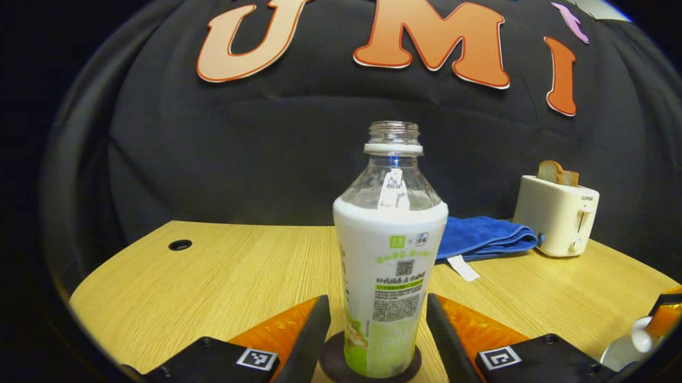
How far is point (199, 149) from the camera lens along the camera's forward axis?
441 mm

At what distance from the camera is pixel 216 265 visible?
1.028 feet

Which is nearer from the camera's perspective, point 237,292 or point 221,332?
point 221,332

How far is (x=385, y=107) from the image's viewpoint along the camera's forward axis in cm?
41.0

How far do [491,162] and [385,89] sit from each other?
304 millimetres

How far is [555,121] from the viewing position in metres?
0.38

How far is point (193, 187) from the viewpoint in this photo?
47.1 centimetres

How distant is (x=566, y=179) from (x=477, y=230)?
10.27 inches

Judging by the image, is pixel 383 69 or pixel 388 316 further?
pixel 383 69

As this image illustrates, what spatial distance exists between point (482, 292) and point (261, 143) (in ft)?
1.59

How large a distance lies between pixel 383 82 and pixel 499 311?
46.9 centimetres

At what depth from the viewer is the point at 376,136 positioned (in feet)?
0.34

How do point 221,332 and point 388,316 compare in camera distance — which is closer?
point 388,316

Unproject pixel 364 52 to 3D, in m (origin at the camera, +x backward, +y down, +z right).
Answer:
(-0.367, -0.312, 0.033)

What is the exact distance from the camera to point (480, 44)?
333 mm

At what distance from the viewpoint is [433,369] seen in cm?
12.2

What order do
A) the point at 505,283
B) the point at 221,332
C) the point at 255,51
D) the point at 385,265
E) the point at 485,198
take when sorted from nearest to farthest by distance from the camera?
the point at 385,265 → the point at 221,332 → the point at 505,283 → the point at 255,51 → the point at 485,198

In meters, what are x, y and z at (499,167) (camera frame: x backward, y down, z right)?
(-0.436, -0.071, 0.368)

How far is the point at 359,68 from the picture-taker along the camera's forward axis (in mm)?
382

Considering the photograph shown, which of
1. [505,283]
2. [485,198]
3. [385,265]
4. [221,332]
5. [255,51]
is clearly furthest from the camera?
[485,198]

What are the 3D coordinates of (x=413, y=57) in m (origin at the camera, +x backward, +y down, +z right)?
(-0.366, -0.312, 0.132)

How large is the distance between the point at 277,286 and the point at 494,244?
36.6 centimetres

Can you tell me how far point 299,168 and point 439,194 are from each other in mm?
312
